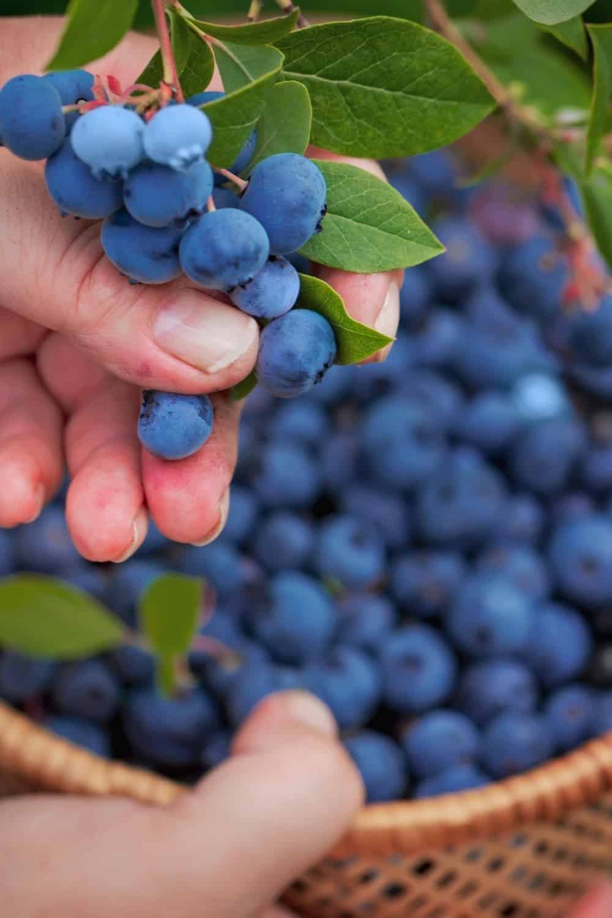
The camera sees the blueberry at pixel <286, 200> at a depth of 21.7 cm.
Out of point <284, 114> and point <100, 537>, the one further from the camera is point <100, 537>.
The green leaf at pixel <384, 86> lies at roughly 23.9 cm from the camera.
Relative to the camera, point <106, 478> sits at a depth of 27.3 cm.
